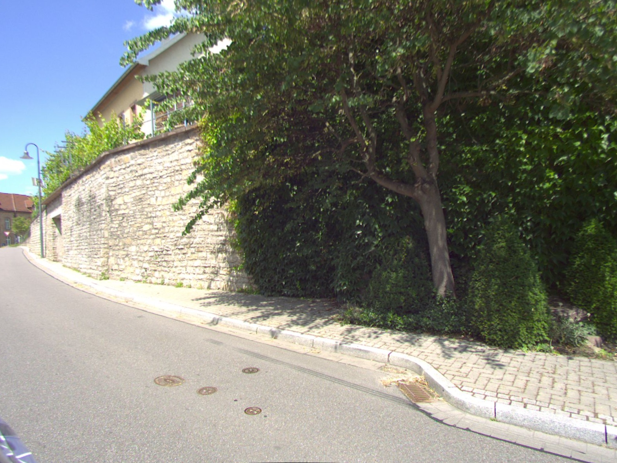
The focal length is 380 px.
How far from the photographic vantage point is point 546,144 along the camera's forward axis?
603 cm

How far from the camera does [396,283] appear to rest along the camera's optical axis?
5.74 m

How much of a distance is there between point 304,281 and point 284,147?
2.82 meters

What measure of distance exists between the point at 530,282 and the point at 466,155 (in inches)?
108

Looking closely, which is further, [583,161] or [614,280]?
[583,161]

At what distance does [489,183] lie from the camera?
6442 mm

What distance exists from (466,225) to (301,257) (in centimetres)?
315

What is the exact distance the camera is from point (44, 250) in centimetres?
2440

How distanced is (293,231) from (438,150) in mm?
2940

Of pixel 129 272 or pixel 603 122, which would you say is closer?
pixel 603 122

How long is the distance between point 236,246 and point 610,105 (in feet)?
22.8

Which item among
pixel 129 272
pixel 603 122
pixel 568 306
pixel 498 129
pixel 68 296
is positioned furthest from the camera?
pixel 129 272

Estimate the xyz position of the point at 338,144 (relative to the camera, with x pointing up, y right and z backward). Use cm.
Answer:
(165, 57, -755)

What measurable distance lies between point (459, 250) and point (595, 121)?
2.63 metres

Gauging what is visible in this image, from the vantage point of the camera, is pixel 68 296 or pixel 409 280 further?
pixel 68 296

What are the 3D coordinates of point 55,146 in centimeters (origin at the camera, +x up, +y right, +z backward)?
(486, -1485, -2214)

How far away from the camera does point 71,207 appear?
1624 centimetres

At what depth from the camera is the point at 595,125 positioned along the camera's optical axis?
577 cm

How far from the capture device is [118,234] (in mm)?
11808

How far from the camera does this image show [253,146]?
22.9 ft

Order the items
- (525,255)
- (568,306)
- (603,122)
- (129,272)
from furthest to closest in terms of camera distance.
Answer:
(129,272), (603,122), (568,306), (525,255)

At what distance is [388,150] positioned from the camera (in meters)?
6.80

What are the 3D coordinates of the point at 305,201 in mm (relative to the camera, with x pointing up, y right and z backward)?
(560, -55, -7502)
